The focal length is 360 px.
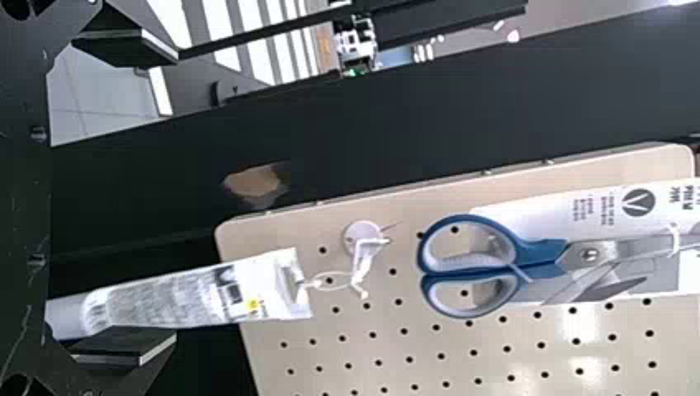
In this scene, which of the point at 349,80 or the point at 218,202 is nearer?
the point at 349,80

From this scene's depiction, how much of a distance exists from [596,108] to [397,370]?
292 millimetres

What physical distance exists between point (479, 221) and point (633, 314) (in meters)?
0.200

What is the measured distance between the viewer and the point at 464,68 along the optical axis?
30.6 cm

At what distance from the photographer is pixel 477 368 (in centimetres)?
32.3

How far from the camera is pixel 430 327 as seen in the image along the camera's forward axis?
0.322 meters

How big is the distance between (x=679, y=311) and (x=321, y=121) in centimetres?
34.4

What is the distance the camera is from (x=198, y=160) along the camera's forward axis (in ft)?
1.156

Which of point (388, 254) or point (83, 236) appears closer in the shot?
point (388, 254)

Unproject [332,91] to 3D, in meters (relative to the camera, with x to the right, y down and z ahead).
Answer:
(-0.016, -0.095, 0.323)

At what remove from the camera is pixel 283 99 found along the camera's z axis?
33.0cm

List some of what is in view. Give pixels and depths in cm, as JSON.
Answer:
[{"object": "scissors", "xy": [496, 264], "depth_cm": 21.7}]

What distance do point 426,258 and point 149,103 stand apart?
2.063 metres

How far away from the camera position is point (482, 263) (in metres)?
0.218

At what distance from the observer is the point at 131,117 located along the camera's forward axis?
1.722 m

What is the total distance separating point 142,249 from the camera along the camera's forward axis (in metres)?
0.361

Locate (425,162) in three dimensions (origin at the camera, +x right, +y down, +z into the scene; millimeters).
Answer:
(68, -31, 326)

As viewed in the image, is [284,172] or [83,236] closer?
[284,172]
